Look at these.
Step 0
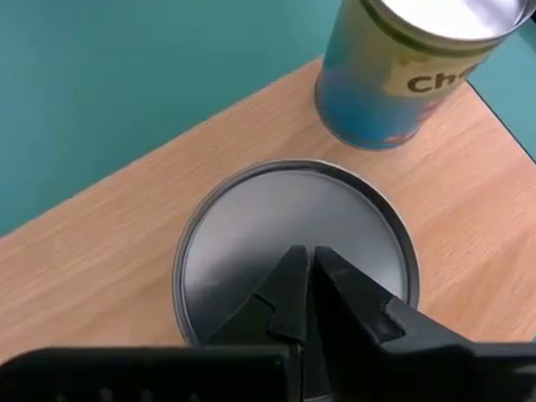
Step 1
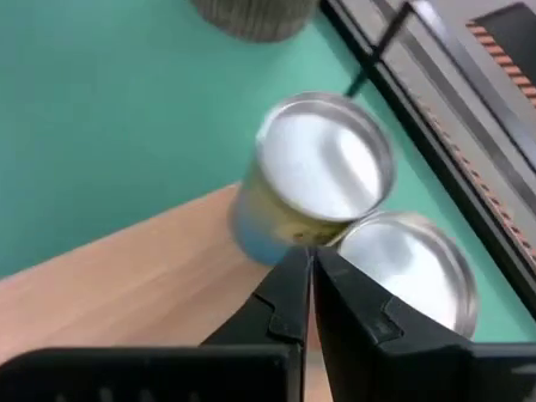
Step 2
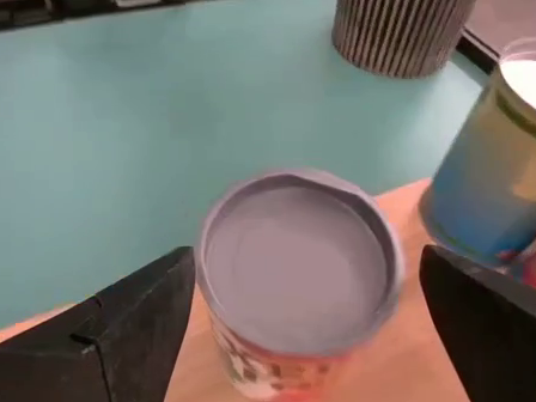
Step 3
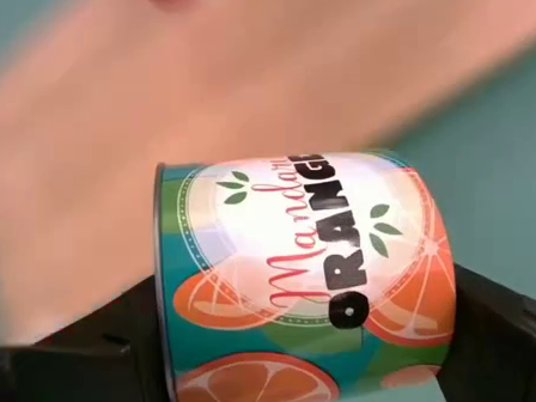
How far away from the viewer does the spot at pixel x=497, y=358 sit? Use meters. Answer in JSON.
{"result_m": 0.068}
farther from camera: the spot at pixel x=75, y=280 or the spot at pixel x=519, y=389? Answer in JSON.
{"result": "spot at pixel x=75, y=280"}
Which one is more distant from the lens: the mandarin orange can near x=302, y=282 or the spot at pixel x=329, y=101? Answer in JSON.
{"result": "spot at pixel x=329, y=101"}
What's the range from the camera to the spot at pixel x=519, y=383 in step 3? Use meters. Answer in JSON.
{"result_m": 0.062}
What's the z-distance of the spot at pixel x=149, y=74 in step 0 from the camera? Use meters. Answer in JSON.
{"result_m": 0.268}
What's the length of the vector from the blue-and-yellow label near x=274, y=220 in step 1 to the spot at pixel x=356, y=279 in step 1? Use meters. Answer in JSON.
{"result_m": 0.102}
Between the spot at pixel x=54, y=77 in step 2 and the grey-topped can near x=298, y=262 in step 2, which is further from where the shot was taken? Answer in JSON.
{"result": "spot at pixel x=54, y=77 in step 2"}
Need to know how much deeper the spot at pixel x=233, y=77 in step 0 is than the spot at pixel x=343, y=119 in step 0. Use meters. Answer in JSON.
{"result_m": 0.071}
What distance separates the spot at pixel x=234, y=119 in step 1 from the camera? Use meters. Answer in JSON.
{"result_m": 0.330}
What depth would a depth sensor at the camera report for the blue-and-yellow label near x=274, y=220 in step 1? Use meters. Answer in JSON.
{"result_m": 0.184}
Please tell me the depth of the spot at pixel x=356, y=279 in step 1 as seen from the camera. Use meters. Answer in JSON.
{"result_m": 0.083}
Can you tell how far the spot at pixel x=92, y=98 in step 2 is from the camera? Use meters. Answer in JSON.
{"result_m": 0.335}
